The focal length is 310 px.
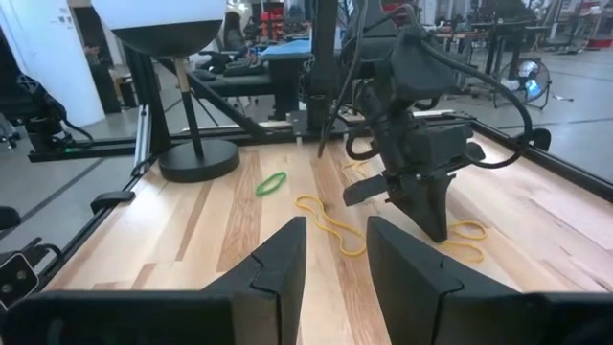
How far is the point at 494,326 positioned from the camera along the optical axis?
0.147ft

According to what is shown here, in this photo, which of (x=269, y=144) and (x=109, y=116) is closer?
(x=269, y=144)

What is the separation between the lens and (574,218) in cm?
40.6

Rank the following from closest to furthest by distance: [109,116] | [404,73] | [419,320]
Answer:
[419,320]
[404,73]
[109,116]

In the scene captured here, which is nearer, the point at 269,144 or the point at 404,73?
the point at 404,73

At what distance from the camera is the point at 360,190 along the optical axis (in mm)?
365

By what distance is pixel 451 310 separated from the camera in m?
0.056

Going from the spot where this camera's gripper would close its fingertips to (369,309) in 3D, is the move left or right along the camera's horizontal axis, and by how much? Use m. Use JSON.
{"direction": "right", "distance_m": 0.048}

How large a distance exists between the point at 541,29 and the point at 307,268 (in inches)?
209.96

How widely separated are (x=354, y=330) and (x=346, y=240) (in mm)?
127

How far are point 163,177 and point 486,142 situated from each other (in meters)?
0.660

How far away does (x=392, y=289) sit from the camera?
3.26 inches

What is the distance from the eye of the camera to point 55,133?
2.229 ft

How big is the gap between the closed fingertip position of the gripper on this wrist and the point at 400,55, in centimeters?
26.3

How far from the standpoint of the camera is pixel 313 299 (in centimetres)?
30.6

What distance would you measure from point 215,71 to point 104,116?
338.3 centimetres

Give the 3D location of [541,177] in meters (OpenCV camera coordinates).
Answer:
(0.385, 0.006, 0.507)

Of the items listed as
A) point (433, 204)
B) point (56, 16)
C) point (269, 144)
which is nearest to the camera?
point (433, 204)

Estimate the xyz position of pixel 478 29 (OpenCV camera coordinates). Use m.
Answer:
(2.306, -1.954, 4.161)

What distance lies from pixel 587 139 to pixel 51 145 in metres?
3.722

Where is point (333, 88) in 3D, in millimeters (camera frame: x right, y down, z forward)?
(56, -180, 656)

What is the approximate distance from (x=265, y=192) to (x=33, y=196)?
2737 mm

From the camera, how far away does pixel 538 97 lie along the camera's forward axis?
12.046ft

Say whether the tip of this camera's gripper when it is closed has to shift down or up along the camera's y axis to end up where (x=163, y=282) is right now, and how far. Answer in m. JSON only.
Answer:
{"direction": "down", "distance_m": 0.098}

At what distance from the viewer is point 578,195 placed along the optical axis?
45.7 cm

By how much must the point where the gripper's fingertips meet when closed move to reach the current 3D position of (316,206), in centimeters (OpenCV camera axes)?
(0.3, 2.9, 35.3)

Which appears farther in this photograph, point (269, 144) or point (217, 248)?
point (269, 144)
